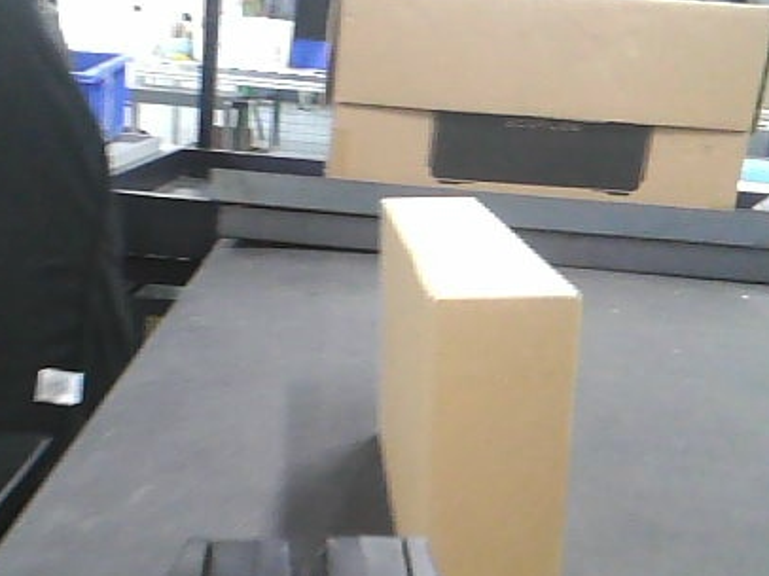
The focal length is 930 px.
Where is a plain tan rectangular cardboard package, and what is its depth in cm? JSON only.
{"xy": [482, 319], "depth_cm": 32.5}
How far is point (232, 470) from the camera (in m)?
0.520
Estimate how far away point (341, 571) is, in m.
0.100
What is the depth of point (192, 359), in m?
0.705
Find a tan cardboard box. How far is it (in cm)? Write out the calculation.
Position in the image: (540, 91)
Opposite edges: (332, 76), (754, 108)
Size in pixels = sqrt((754 - 332)^2 + (108 - 76)^2) = 423 px
Real size: about 46.2 cm
Distance from the camera = focal length * real size / size in pixels = 930 * 46.2 / 423 = 101.6 cm
